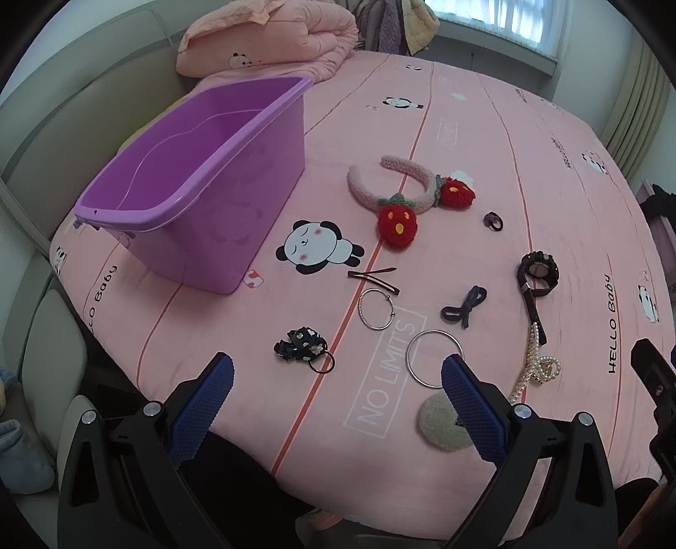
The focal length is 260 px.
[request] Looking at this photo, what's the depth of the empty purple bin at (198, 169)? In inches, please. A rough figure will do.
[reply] 7
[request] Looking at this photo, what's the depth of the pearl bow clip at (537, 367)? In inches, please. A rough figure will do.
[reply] 10
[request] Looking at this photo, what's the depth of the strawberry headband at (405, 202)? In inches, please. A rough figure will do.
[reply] 14
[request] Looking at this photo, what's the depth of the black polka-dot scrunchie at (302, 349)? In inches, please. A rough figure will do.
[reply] 11
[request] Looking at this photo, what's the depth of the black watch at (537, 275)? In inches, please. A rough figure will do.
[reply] 12
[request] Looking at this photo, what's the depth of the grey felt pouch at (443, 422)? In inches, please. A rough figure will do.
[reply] 9
